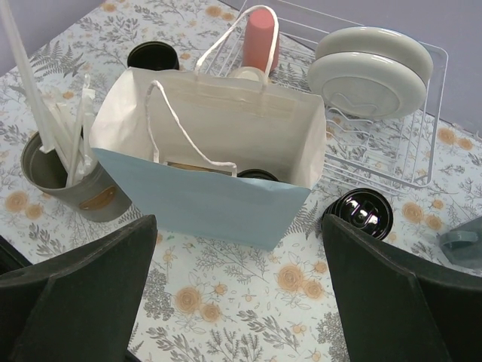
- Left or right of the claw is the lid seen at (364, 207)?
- Right, judging by the image.
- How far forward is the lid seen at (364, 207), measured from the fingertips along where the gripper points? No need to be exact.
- That'd be 194 mm.
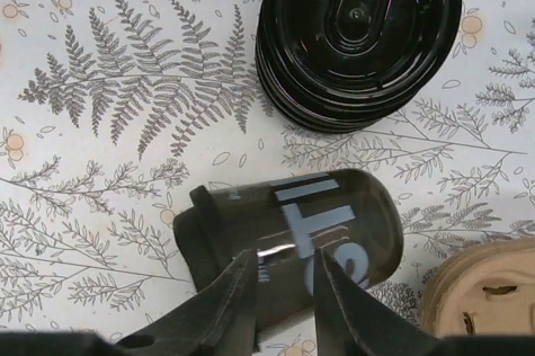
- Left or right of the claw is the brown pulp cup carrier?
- Right, judging by the image.
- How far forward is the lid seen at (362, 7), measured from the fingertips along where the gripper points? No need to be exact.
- That'd be 127 mm.
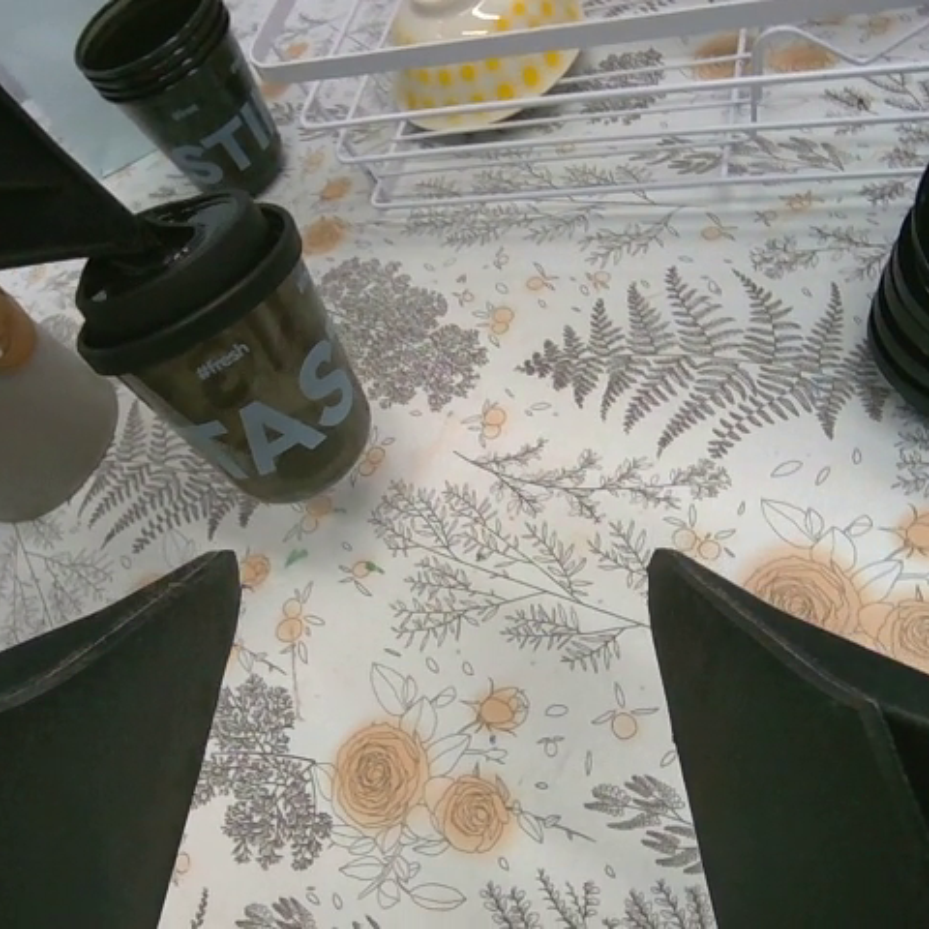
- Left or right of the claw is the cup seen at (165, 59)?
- Left, judging by the image.
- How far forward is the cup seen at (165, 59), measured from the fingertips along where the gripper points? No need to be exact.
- That'd be 346 mm.
